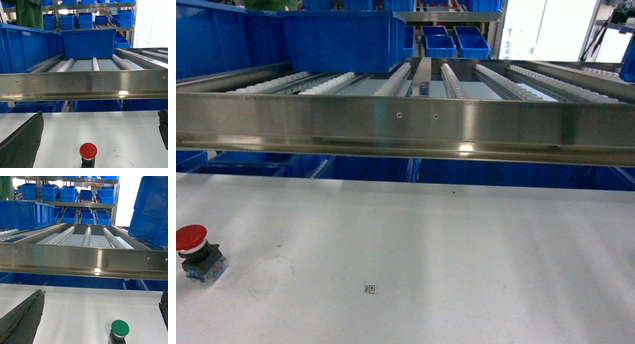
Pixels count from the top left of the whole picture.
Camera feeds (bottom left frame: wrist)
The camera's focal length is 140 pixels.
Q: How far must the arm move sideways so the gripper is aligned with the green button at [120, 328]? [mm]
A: Probably 55 millimeters right.
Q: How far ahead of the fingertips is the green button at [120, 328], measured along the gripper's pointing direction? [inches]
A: That'd be 4.5 inches.
